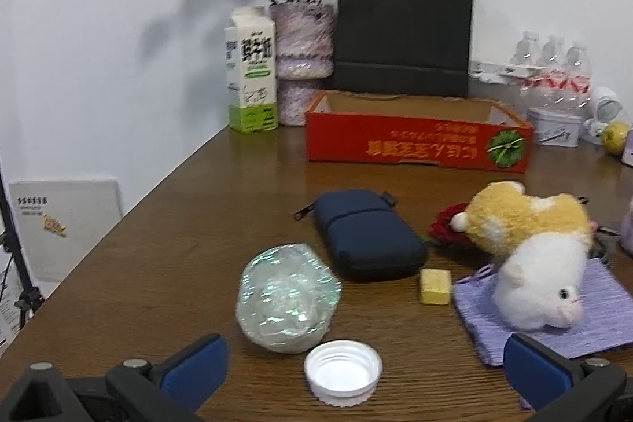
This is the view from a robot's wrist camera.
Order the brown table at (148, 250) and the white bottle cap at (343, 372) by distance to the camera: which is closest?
The white bottle cap.
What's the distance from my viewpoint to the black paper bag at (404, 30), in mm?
742 millimetres.
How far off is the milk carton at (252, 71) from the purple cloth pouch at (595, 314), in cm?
67 centimetres.
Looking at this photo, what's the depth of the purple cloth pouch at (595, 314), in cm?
28 centimetres.
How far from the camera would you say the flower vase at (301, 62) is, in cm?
75 centimetres.
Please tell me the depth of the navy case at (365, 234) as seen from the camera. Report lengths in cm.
35 centimetres.
